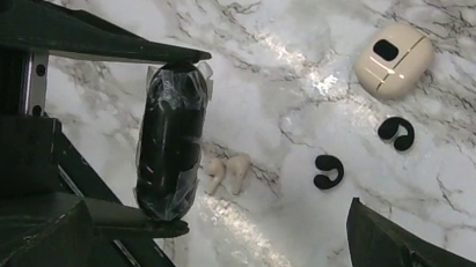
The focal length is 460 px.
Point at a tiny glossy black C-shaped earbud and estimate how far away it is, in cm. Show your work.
Location: (390, 125)
Opposite edges: (383, 121), (413, 143)
Size in pixels = sqrt((413 - 383)**2 + (143 - 121)**2) = 37 px
Real size ~ 2.7 cm
Distance from the camera = focal length * real size / size in pixels = 460 * 2.7 / 37 = 33.6 cm
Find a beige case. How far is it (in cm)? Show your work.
Location: (386, 75)
Opposite edges: (370, 91), (417, 30)
Size in pixels = sqrt((417 - 370)**2 + (91 - 30)**2) = 77 px
Real size ~ 5.4 cm
Distance from the camera = focal length * real size / size in pixels = 460 * 5.4 / 77 = 32.3 cm
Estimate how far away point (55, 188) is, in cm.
23.2
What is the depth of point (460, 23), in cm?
33.5
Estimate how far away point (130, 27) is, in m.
0.44
